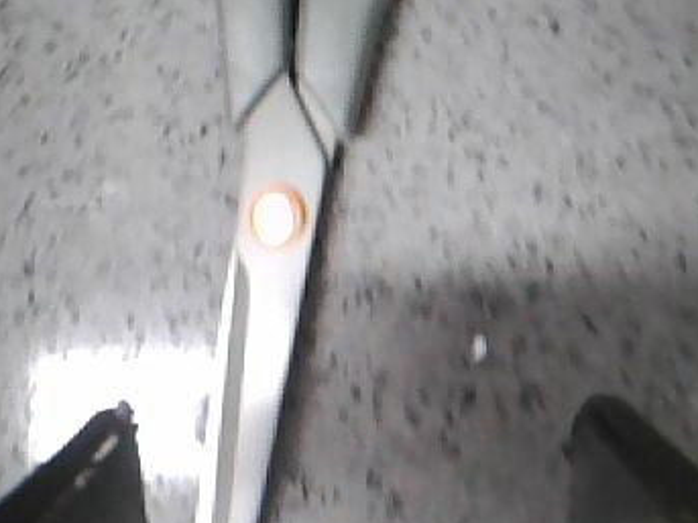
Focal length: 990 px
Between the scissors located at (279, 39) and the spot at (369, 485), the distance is 83mm.
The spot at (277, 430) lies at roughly 185mm from the camera.
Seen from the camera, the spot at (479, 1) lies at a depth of 183mm.
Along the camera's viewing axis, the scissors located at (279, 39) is 177mm out.
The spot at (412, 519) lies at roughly 185mm from the camera.
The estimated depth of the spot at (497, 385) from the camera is 183mm.
